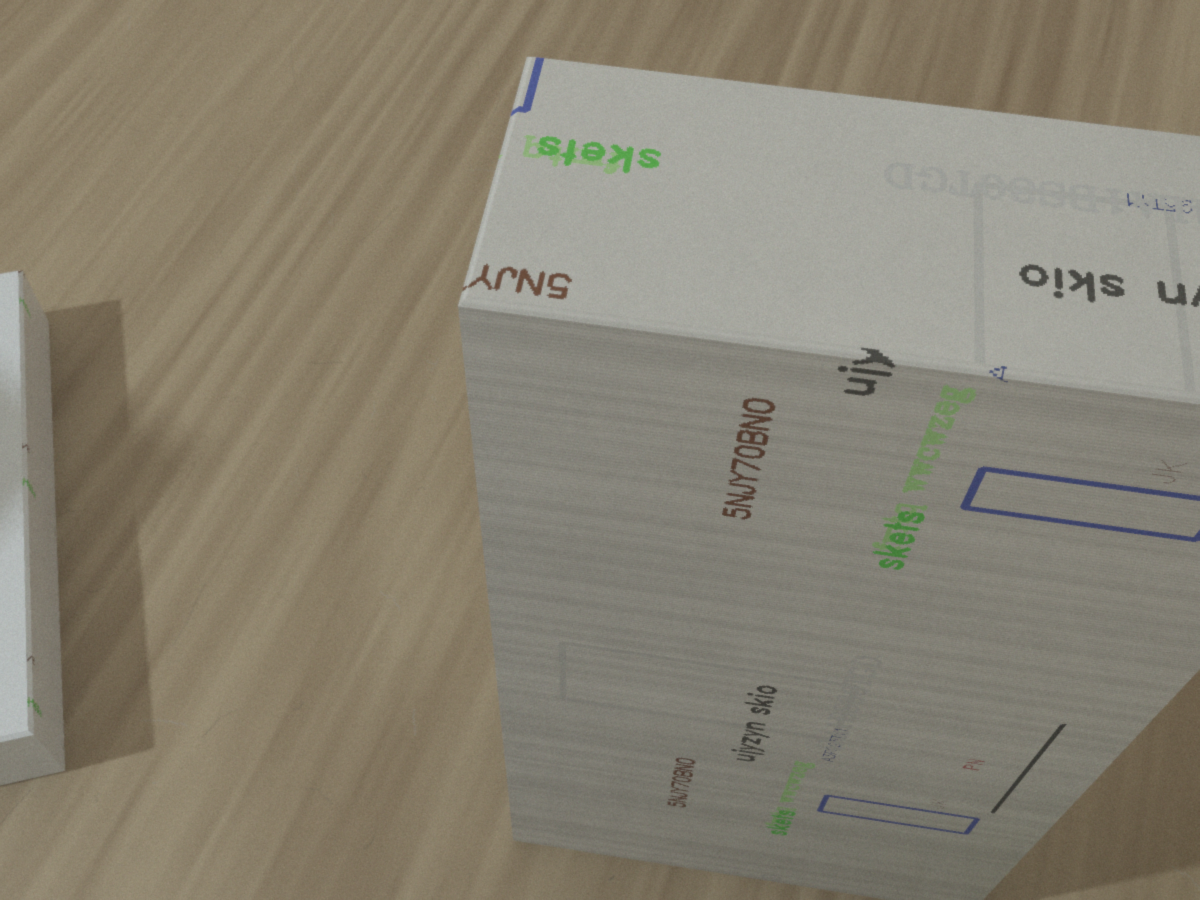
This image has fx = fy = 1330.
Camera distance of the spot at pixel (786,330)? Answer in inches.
Around 4.9 in.
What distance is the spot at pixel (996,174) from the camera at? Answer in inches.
Around 5.4 in.
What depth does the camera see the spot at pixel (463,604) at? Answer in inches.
Around 11.5 in.
